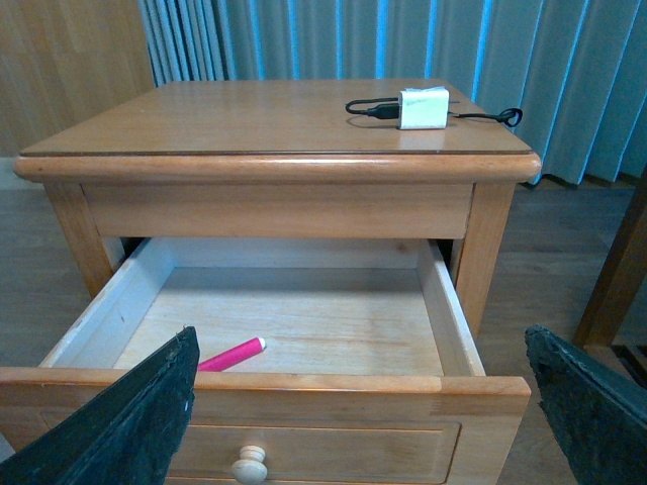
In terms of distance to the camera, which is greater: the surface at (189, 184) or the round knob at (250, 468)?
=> The surface at (189, 184) is farther.
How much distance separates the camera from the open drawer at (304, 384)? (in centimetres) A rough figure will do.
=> That's 26 cm.
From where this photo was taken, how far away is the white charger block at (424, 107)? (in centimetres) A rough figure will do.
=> Roughly 41 cm from the viewpoint.
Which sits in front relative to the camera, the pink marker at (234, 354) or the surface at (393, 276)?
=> The pink marker at (234, 354) is closer to the camera.
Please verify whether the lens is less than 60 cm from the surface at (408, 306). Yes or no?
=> Yes
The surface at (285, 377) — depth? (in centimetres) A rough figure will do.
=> Around 26 cm.
